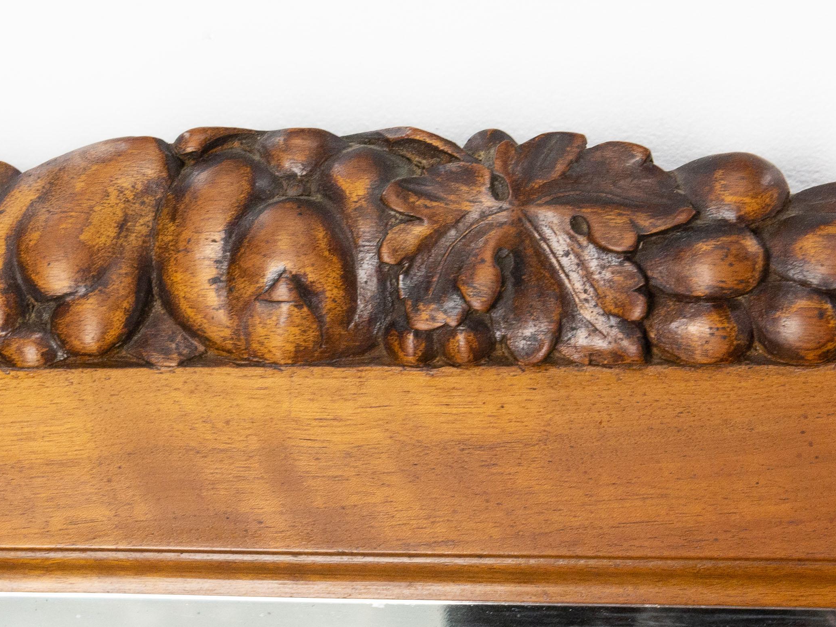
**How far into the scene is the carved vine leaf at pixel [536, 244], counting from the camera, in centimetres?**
~29cm

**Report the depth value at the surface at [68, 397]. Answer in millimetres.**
~314mm

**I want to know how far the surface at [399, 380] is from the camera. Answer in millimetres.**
~302mm

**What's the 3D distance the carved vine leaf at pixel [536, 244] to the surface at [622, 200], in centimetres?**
~2cm

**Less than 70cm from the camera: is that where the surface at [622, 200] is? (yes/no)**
yes

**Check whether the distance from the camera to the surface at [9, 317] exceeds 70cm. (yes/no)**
no

